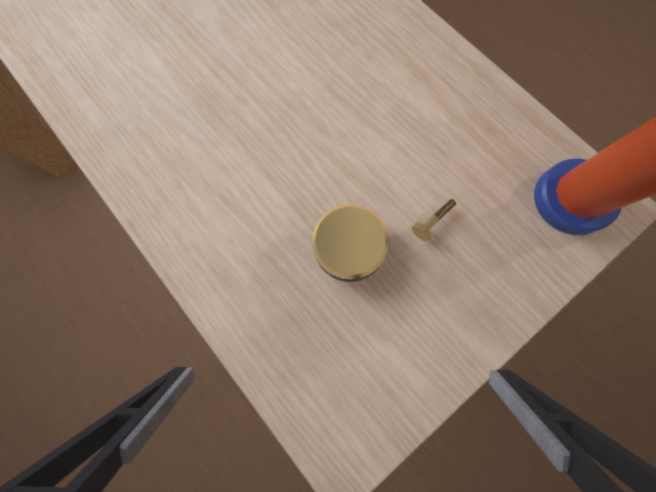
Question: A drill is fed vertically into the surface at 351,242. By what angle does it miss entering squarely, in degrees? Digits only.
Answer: 0

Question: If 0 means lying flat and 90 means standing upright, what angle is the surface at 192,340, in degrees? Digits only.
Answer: 0

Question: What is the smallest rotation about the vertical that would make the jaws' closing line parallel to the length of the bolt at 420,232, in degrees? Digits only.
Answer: 42

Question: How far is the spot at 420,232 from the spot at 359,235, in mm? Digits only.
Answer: 73

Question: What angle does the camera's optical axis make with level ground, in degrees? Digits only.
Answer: 77

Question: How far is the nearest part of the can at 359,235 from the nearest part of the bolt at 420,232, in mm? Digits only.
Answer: 33

